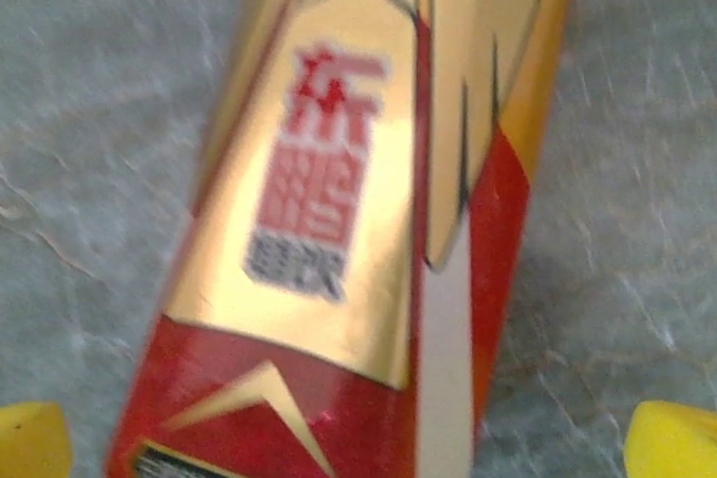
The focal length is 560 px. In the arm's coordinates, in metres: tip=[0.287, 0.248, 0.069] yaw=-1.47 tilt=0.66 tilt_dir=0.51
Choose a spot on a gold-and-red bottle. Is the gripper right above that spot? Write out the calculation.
Gold-and-red bottle: pixel (302, 415)
Going straight down, the gripper lands at: (347, 427)
Error right in the picture ≈ -0.001 m
Error up in the picture ≈ 0.005 m
Picture right, in the arm's axes = (cos(yaw), sin(yaw)) = (cos(-1.47), sin(-1.47)) = (0.101, -0.995)
Picture up, in the arm's axes = (-sin(yaw), cos(yaw)) = (0.995, 0.101)
Move = error right · picture right + error up · picture up = -0.001 · (0.101, -0.995) + 0.005 · (0.995, 0.101) = (0.005, 0.002) m
Goal = tip + move = (0.287, 0.248) + (0.005, 0.002) = (0.292, 0.250) m
Length of the move = √(0.005² + 0.002²) = 0.005 m
Lined up (within 0.02 m)? 0.005 < 0.02, so yes
